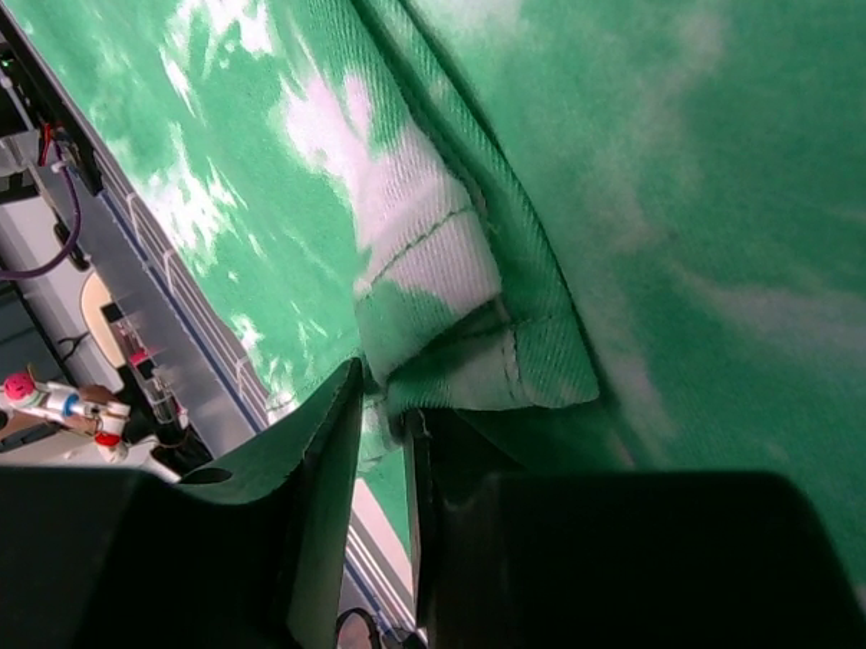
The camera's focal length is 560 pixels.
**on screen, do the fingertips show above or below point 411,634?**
above

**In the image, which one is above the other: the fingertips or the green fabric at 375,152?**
the green fabric at 375,152

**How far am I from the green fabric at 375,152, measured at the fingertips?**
approximately 0.070 metres

